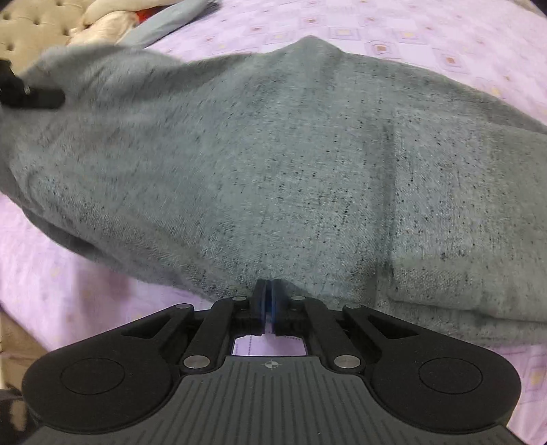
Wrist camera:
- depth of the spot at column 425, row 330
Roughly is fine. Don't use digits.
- Seven centimetres
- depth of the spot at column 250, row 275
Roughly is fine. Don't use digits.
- Fifteen centimetres
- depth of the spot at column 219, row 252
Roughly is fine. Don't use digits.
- Sixteen centimetres
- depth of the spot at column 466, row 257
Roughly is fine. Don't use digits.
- Eleven centimetres
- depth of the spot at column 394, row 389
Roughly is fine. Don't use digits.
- Four centimetres
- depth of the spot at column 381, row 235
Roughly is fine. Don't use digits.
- Fourteen centimetres
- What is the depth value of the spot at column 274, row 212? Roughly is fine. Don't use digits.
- Sixteen centimetres
